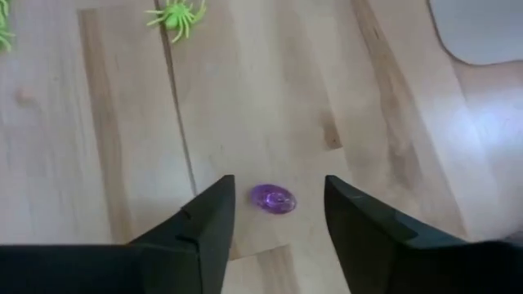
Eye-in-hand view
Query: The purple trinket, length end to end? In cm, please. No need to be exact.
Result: ~2 cm
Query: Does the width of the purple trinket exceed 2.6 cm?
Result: No
